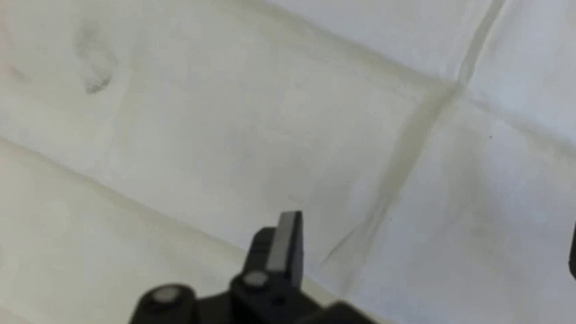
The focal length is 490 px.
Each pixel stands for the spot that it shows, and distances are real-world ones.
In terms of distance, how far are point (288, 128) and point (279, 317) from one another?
18.3 centimetres

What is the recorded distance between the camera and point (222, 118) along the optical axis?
286 millimetres

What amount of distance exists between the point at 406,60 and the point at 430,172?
0.063 m

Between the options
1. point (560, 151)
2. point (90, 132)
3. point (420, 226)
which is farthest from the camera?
point (90, 132)

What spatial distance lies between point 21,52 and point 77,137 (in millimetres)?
55

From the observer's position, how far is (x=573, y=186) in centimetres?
25.2

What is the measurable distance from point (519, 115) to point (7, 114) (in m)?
0.296

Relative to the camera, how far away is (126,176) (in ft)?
1.026

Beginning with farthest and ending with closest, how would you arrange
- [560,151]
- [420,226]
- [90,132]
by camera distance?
[90,132] > [420,226] > [560,151]

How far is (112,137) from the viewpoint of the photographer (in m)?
0.307

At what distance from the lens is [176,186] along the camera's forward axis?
12.07 inches

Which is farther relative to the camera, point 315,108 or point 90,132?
point 90,132

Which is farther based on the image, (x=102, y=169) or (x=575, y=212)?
(x=102, y=169)

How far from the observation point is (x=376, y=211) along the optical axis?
0.282 meters

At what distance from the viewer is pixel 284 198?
29.3 centimetres

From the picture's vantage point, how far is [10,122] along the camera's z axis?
32.0 cm

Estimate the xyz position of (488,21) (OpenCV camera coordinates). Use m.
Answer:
(0.100, -0.070, 0.238)

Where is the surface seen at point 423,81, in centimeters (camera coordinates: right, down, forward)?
(7.1, -4.2, 25.4)

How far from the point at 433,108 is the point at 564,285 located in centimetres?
13.1

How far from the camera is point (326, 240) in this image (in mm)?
295

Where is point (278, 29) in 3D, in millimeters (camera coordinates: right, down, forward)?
(-4, -70, 264)

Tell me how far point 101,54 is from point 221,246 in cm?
13.0

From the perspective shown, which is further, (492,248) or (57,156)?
(57,156)
